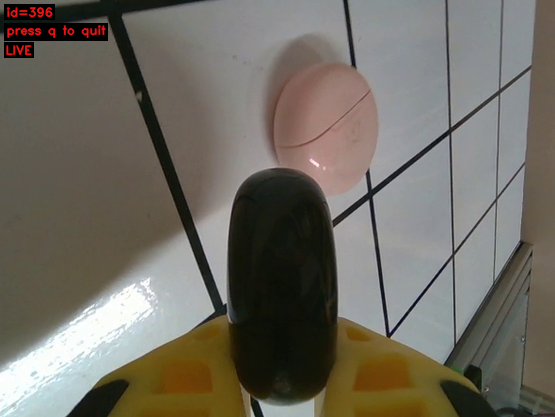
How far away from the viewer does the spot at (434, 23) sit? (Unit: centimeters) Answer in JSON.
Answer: {"answer_cm": 21.0}
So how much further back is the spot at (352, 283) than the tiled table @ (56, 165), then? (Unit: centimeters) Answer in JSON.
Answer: {"answer_cm": 10.5}
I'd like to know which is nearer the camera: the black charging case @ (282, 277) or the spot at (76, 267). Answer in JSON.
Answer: {"answer": "black charging case @ (282, 277)"}
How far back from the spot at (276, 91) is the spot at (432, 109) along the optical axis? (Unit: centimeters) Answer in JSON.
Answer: {"answer_cm": 9.1}
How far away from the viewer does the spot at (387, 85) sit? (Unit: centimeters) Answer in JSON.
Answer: {"answer_cm": 18.7}
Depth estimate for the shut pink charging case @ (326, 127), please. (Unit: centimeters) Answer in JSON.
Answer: {"answer_cm": 12.7}
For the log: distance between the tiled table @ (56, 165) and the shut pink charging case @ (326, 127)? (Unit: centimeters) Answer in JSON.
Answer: {"answer_cm": 8.2}
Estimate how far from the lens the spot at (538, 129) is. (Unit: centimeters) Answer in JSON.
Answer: {"answer_cm": 43.5}
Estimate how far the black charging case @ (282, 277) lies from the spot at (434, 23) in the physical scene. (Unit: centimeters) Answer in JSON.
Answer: {"answer_cm": 20.8}
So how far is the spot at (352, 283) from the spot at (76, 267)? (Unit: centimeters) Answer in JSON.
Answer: {"answer_cm": 13.6}
